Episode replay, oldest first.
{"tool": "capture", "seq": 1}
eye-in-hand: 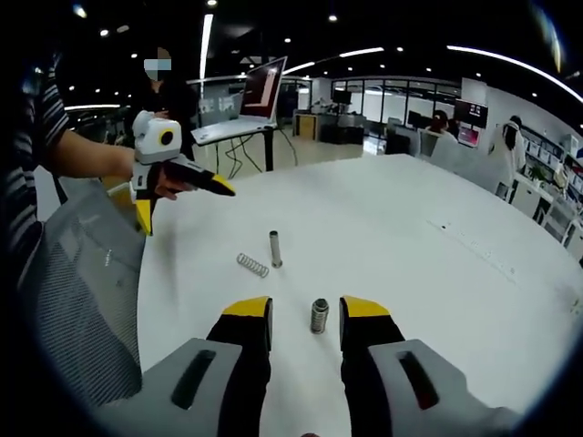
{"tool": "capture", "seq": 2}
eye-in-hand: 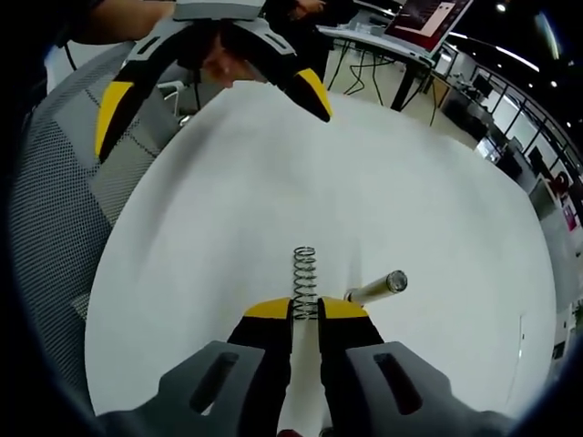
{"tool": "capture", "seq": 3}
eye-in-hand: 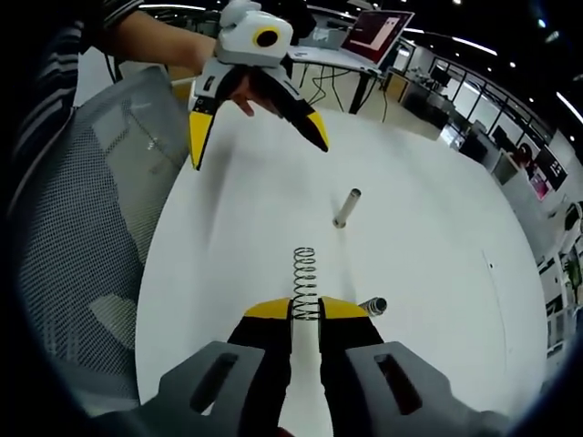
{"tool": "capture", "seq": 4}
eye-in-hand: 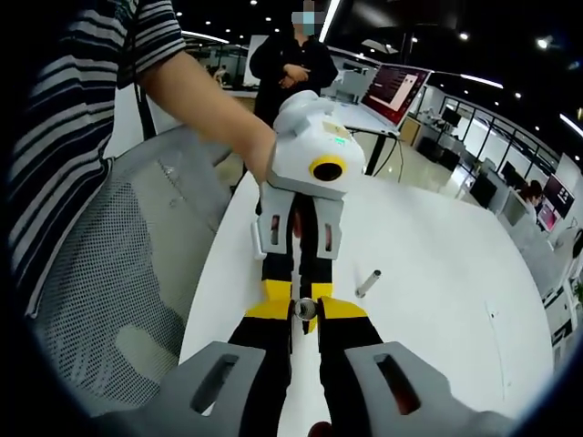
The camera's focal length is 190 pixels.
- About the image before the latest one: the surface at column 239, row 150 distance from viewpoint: 11.9 inches
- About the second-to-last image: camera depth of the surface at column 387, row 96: 144.9 inches
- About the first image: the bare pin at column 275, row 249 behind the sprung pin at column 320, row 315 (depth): 3.6 inches
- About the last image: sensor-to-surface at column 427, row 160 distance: 145.9 inches
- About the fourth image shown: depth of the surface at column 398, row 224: 16.0 inches
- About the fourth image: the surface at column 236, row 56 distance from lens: 120.5 inches
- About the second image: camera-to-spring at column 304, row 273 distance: 5.2 inches
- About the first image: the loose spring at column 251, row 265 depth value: 10.7 inches
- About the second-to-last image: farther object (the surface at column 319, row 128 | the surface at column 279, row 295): the surface at column 319, row 128
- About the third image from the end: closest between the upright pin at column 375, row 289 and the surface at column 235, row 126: the upright pin at column 375, row 289
